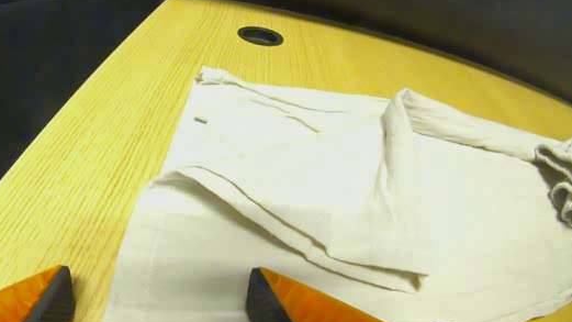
Input: For this image, determine the depth of the yellow wooden table at x=79, y=170. Measure in centimetres. A rough figure will do. Digits only.
Output: 19
Input: If I'm looking through this camera, how far away is point x=27, y=51 (centimetres)? A rough figure will do. Digits only.
Output: 37
Input: What is the distance between the camera and point x=433, y=59 (centimetres)? A rough figure will do. Digits only.
Output: 49
Input: Tell me the distance between the camera and point x=20, y=86. Measure in centimetres. A rough figure will do. Digits only.
Output: 40
